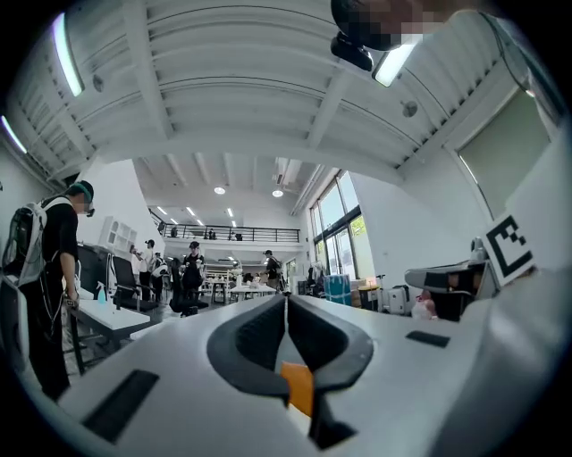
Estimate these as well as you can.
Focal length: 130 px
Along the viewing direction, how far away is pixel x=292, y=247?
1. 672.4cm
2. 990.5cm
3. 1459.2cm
1.
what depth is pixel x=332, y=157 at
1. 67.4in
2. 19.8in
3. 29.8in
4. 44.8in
1.
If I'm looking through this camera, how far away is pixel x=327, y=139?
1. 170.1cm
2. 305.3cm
1.
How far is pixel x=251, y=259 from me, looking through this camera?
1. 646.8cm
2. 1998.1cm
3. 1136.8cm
1.
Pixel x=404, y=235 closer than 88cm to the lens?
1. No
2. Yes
1.
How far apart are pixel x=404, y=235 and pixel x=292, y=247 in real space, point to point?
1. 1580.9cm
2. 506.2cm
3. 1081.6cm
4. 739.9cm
2.
